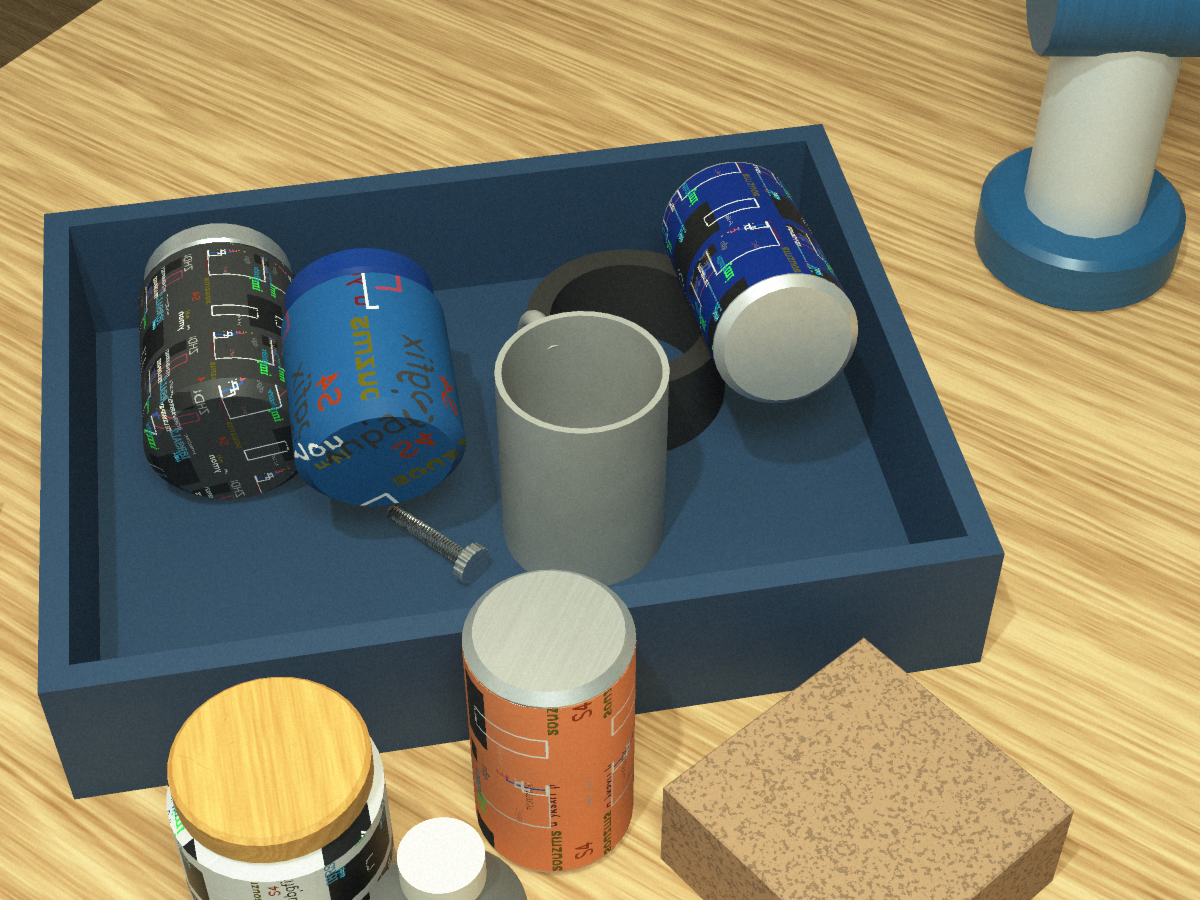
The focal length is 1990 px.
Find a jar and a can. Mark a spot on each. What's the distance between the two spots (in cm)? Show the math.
Jar: pixel (370, 379), depth ≈ 85.3 cm
Can: pixel (758, 283), depth ≈ 86.3 cm
Offset across the image ≈ 17.2 cm
Depth offset = 86.3 − 85.3 = 1.0 cm
Total distance = √(offset across the image² + depth offset²) = √(17.2² + 1.0²) = 17.2 cm
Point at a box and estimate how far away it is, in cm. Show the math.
Position in the image: (861, 800)
Opposite edges: (689, 769), (1022, 769)
Span in the image = 1022 − 689 = 333 px
Real span ≈ 13.2 cm
Distance = focal length × real span ÷ span in the image = 1990 × 13.2 ÷ 333 = 78.9 cm
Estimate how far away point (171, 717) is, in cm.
81.5
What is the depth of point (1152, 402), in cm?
100.5
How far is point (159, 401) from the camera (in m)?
0.906
